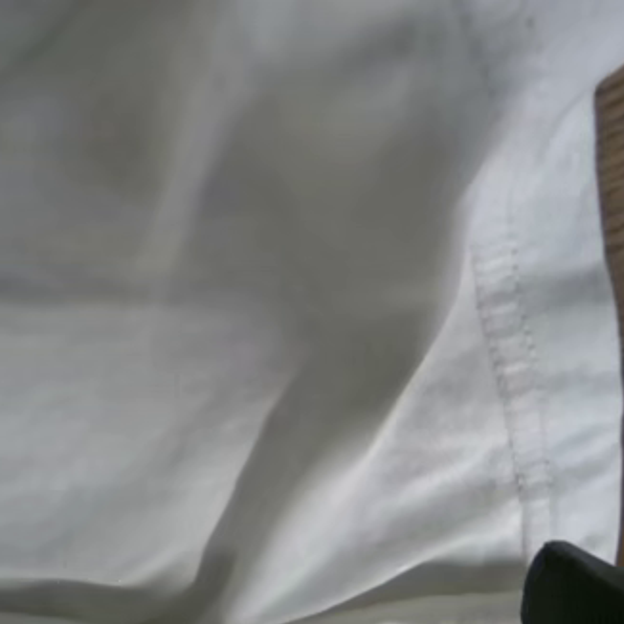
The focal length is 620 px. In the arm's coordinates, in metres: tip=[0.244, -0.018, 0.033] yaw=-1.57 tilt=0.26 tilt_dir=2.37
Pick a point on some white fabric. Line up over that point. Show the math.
White fabric: pixel (121, 299)
Where the gripper would land: (277, 389)
Gap right in the picture: about -0.032 m
Gap up in the picture: about 0.019 m
Picture right, in the arm's axes = (cos(yaw), sin(yaw)) = (cos(-1.57), sin(-1.57)) = (0.001, -1.000)
Picture up, in the arm's axes = (-sin(yaw), cos(yaw)) = (1.000, 0.001)
Move = gap right * picture right + gap up * picture up = -0.032 * (0.001, -1.000) + 0.019 * (1.000, 0.001) = (0.019, 0.032) m
Goal = tip + move = (0.244, -0.018) + (0.019, 0.032) = (0.263, 0.014) m
Length of the move = sqrt(0.019^2 + 0.032^2) = 0.037 m
Already lined up (within 0.02 m)? 0.037 >= 0.02, so no
